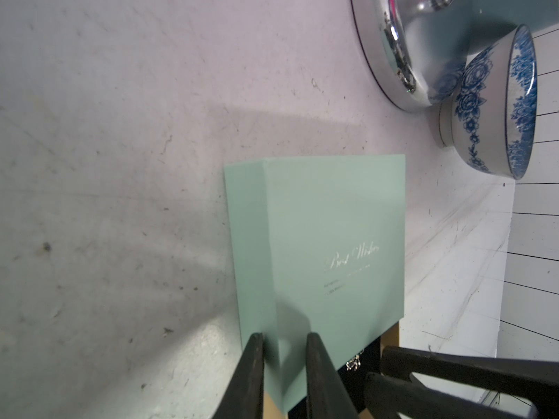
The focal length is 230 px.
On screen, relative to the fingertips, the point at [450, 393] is lower.
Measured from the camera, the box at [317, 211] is 9.0 centimeters away.
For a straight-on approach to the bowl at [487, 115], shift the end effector 16.9 centimeters to the right and 6.6 centimeters up.
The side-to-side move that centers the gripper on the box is 1.8 centimeters to the right.
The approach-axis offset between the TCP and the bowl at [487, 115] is 13.1 centimeters.
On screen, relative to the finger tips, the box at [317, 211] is higher.
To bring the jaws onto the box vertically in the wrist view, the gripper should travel 4.6 centimeters up.
